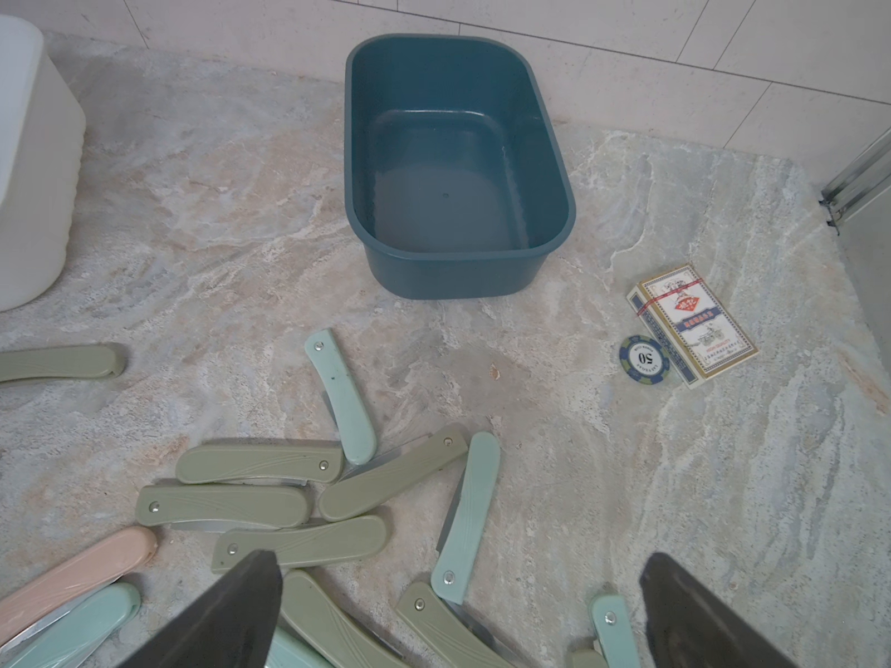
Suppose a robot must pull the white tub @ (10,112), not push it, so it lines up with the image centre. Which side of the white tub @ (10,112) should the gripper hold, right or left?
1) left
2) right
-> 2
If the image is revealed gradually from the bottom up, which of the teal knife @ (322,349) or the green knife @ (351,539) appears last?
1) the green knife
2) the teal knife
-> 2
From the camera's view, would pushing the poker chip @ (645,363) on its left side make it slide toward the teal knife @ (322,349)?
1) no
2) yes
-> 1
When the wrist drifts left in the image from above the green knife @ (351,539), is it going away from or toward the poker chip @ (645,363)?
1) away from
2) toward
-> 1
